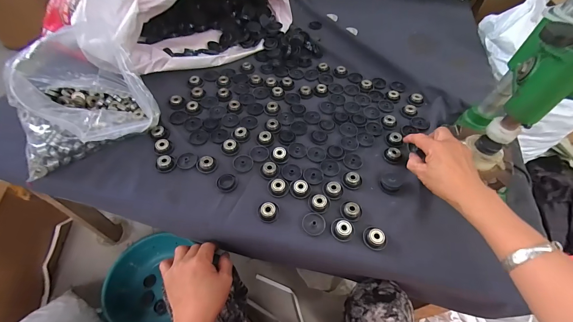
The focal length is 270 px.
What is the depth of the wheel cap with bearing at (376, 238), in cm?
38.6
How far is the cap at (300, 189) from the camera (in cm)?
42.5
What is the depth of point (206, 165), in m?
0.442
